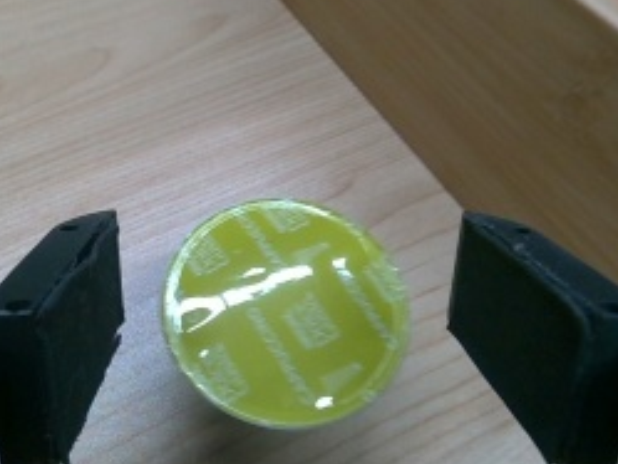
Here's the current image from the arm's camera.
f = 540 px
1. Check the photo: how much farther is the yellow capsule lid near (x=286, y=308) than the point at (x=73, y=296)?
Around 4.6 centimeters.
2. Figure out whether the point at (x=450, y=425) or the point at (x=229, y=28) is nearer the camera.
The point at (x=450, y=425).
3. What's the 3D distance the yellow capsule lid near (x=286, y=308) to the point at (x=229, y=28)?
Around 14.2 centimeters.
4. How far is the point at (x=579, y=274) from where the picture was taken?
Around 7.4 centimeters.
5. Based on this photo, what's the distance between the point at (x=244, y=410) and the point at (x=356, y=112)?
Around 12.7 centimeters.
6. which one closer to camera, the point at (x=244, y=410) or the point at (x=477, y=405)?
The point at (x=244, y=410).
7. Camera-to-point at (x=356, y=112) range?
Around 20.0 centimeters.
